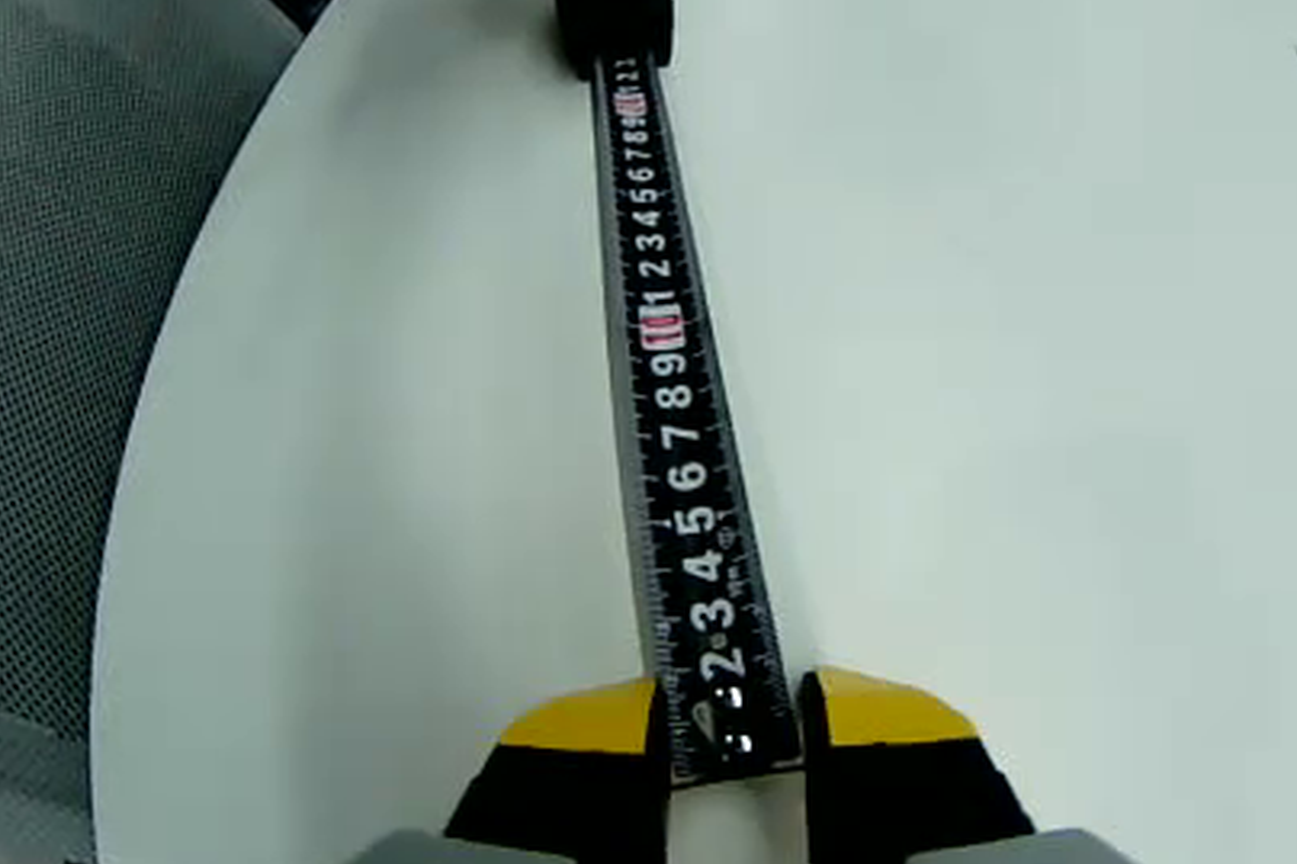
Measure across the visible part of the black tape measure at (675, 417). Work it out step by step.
Physical span: about 2.3 cm
Opposite edges: (622, 429), (722, 408)
Span in pixels = sqrt((722 - 622)^2 + (429 - 408)^2) = 102 px
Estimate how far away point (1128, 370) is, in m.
0.17
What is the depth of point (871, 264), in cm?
18.8
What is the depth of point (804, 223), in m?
0.20
